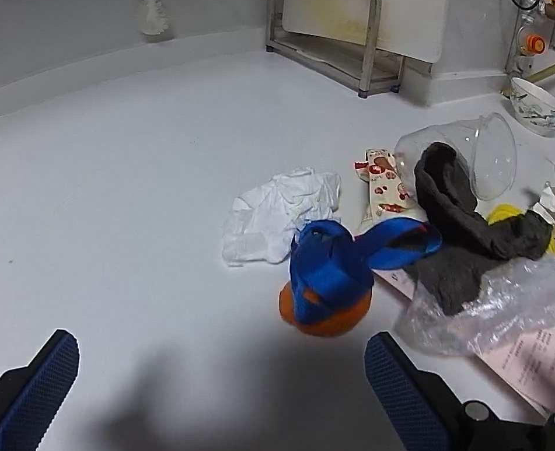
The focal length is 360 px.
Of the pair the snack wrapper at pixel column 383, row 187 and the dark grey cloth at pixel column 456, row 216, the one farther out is the snack wrapper.
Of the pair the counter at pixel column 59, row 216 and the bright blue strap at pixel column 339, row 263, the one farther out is the counter.
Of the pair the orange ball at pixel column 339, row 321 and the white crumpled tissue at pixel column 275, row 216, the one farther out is the white crumpled tissue.
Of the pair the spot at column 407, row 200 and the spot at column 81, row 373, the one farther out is the spot at column 407, row 200.
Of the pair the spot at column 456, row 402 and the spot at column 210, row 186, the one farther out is the spot at column 210, row 186.
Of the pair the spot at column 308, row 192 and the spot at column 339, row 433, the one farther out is the spot at column 308, row 192.
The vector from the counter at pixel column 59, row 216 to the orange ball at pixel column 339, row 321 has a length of 21 cm.
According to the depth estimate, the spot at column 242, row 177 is 28 cm from the camera.
